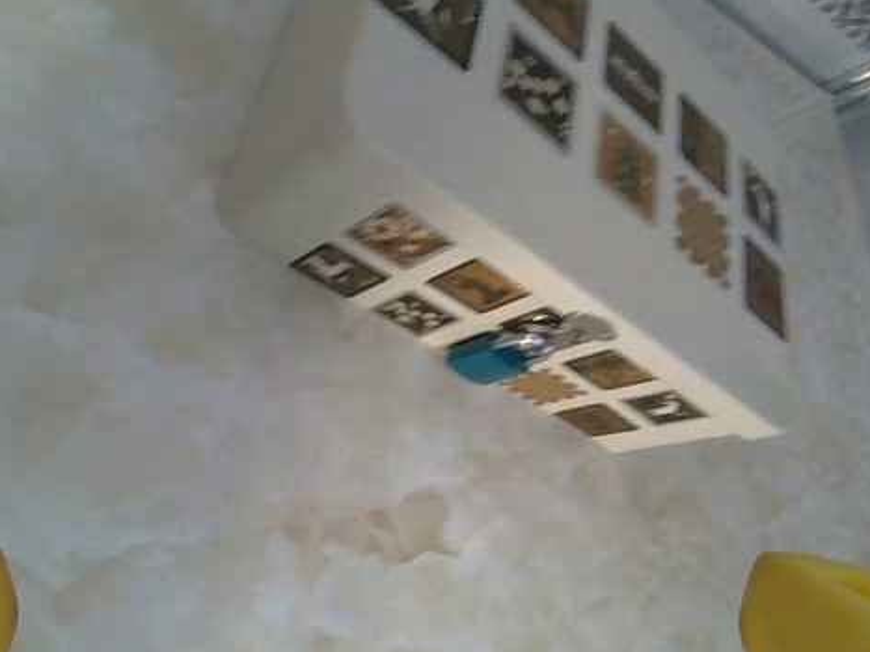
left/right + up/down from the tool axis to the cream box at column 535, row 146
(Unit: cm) Right by 5.3 cm and up by 1.6 cm.
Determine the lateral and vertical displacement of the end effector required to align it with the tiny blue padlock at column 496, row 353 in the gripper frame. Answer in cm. Right by 4.6 cm and down by 6.5 cm.
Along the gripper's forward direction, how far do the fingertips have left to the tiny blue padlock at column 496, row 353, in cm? 18.2 cm.
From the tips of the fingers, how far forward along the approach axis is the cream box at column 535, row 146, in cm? 17.9 cm.
